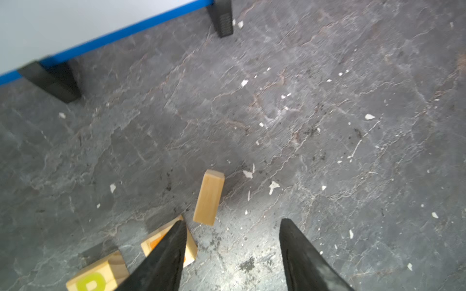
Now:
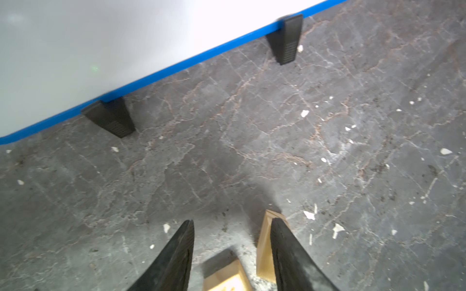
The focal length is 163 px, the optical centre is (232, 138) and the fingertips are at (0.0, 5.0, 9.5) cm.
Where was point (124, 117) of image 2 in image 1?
[69, 83]
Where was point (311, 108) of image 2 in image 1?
[250, 78]
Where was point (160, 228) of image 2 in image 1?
[107, 188]
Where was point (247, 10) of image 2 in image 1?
out of view
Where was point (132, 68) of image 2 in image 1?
[70, 34]
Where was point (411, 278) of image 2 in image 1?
[338, 227]
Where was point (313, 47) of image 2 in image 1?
[253, 23]
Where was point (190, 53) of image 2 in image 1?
[129, 21]
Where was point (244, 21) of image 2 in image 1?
out of view
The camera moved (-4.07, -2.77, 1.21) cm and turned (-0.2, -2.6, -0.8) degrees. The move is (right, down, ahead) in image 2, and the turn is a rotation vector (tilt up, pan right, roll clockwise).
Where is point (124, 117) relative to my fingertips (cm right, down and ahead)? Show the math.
In image 1: (69, 83)
Lens distortion: small
Corrected for the turn = (69, 83) rotated by (0.2, 2.6, 0.8) degrees = (84, 83)
Disparity in x = 84 - 124 = -40 px
Pixels from centre = 84 - 232 = -148 px
Depth = (focal length × move right - pixels from centre × move ahead) / disparity = (163 × (-4.07) - (-148) × 1.21) / (-40) = (-663.41 - (-179.08)) / (-40) = -484.33 / (-40) = 12.1 cm
Right of the camera = (x - centre x) × depth / focal length = (124 - 232) × 12.1 / 163 = -8.0 cm
Down from the camera = (y - centre y) × depth / focal length = (117 - 138) × 12.1 / 163 = -1.6 cm
Offset = (right, down, depth) - fingertips = (-8.0, -1.6, 12.1) - (0.0, 5.0, 9.5) = (-8.0, -6.6, 2.6) cm
Between the fingers? no
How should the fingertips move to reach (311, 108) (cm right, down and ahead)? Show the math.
In image 1: (250, 78)
Lens distortion: small
Corrected for the turn = (250, 78) rotated by (0.2, 2.6, 0.8) degrees = (258, 77)
Disparity in x = 258 - 311 = -53 px
Pixels from centre = 258 - 232 = 26 px
Depth = (focal length × move right - pixels from centre × move ahead) / disparity = (163 × (-4.07) - 26 × 1.21) / (-53) = (-663.41 - 31.46) / (-53) = -694.87 / (-53) = 13.1 cm
Right of the camera = (x - centre x) × depth / focal length = (311 - 232) × 13.1 / 163 = 6.3 cm
Down from the camera = (y - centre y) × depth / focal length = (108 - 138) × 13.1 / 163 = -2.4 cm
Offset = (right, down, depth) - fingertips = (6.3, -2.4, 13.1) - (0.0, 5.0, 9.5) = (6.3, -7.4, 3.6) cm
Between the fingers? no
